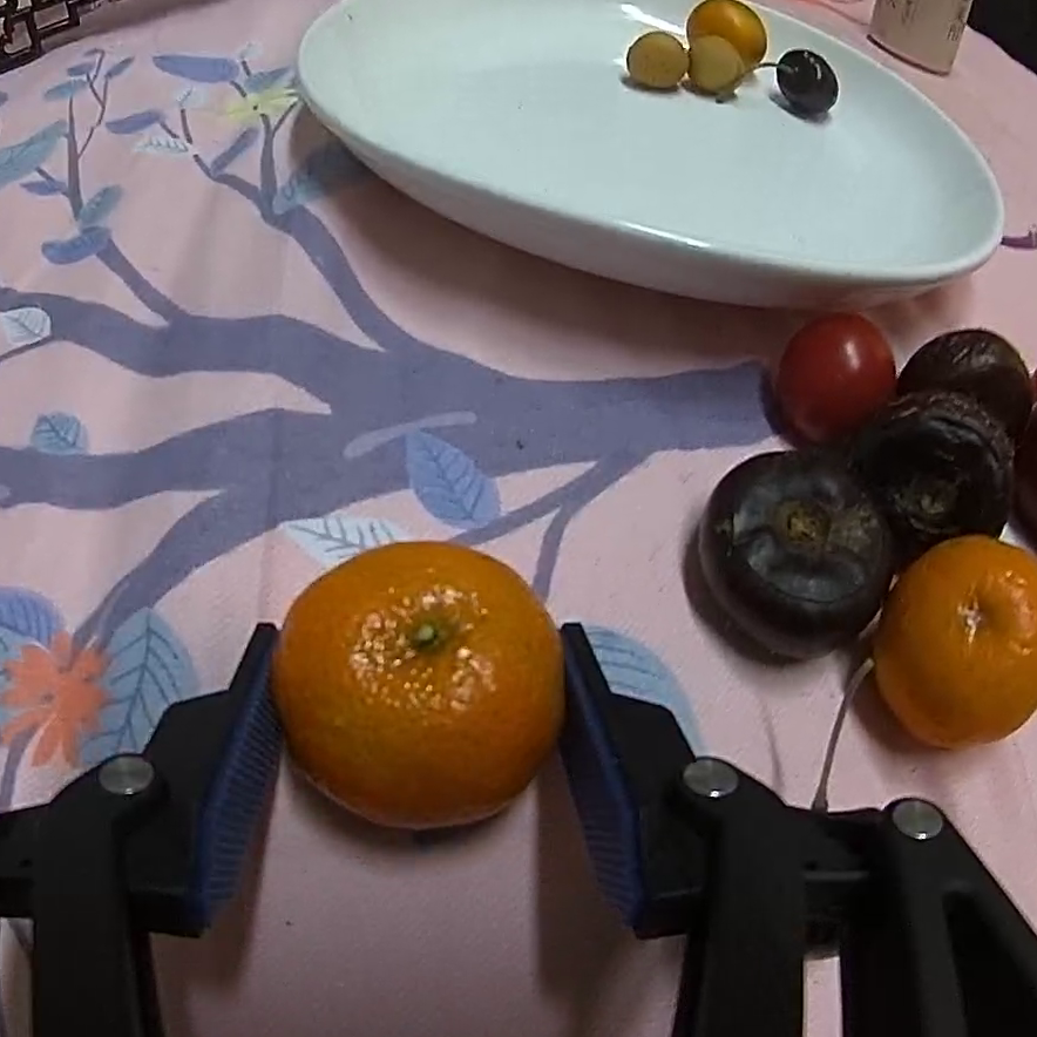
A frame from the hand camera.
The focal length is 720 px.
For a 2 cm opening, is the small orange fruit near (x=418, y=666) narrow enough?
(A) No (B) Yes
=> (A) No
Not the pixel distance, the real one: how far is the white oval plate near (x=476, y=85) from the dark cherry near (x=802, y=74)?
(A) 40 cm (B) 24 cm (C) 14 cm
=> (C) 14 cm
